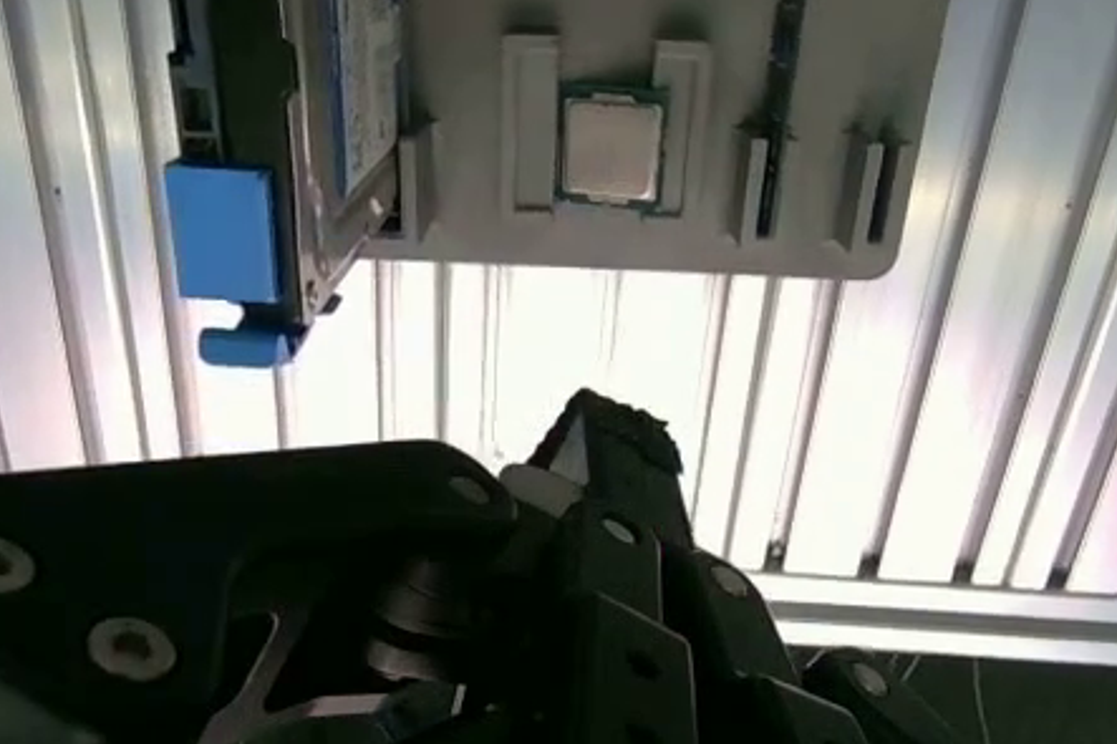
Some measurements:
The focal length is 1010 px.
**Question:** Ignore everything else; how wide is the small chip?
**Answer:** 3.1 cm

